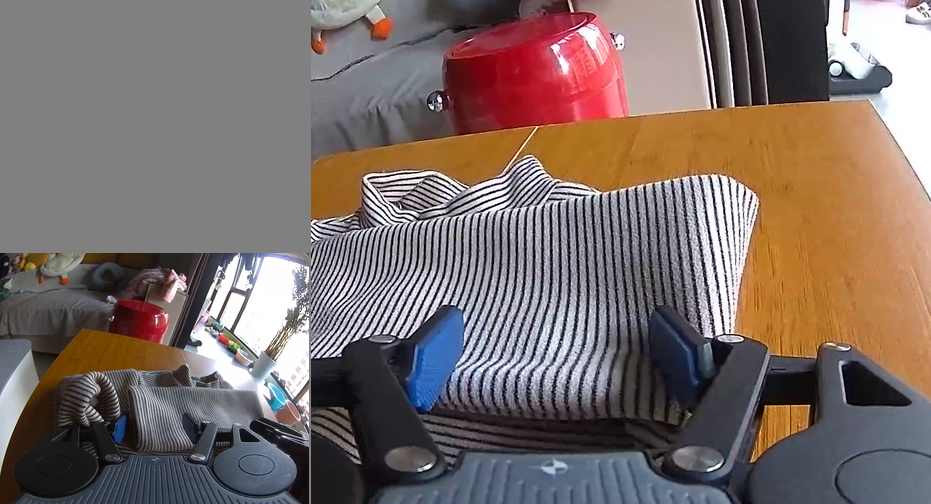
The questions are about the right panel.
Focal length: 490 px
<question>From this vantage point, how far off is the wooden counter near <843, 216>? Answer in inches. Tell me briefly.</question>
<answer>8.8 inches or so.</answer>
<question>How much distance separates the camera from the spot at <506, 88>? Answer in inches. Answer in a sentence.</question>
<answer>It's about 22.3 inches away.</answer>
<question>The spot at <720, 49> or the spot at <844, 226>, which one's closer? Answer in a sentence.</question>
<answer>The spot at <844, 226> is closest.</answer>
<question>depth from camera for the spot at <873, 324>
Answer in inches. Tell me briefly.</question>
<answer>6.7 inches from the camera.</answer>
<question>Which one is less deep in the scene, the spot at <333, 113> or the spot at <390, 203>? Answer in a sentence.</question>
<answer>The spot at <390, 203> is closest.</answer>
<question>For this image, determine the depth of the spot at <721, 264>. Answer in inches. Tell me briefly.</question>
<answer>About 6.1 inches.</answer>
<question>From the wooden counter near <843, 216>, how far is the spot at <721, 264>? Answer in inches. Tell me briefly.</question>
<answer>Around 4.2 inches, point to point.</answer>
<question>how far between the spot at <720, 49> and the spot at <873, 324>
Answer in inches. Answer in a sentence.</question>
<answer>I get 34.0 inches.</answer>
